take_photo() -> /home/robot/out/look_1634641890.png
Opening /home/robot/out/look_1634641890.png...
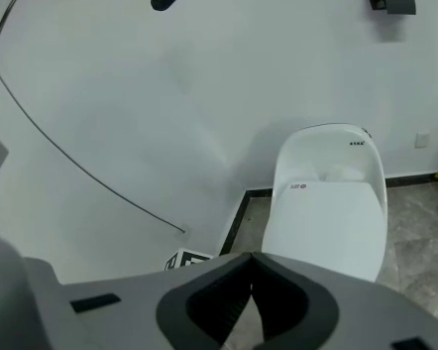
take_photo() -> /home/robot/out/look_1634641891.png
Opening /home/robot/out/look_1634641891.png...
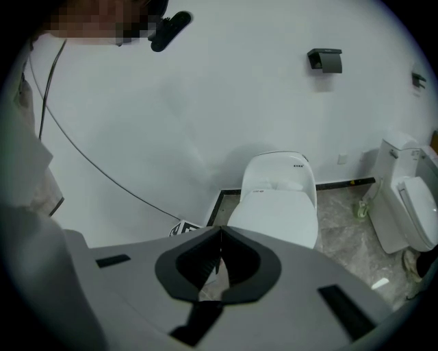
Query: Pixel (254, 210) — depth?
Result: 50.7 centimeters
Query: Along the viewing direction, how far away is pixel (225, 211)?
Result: 111.5 centimeters
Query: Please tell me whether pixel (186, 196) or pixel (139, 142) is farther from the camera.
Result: pixel (186, 196)
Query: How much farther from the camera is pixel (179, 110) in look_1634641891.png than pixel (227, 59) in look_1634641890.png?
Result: 10.7 centimeters
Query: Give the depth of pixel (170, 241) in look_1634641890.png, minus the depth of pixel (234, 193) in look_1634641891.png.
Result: -50.8 centimeters
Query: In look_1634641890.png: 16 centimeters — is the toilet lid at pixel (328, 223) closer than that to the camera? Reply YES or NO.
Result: NO
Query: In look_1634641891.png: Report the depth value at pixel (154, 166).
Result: 61.7 centimeters
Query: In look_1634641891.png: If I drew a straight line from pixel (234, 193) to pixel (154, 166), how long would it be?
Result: 89.5 centimeters
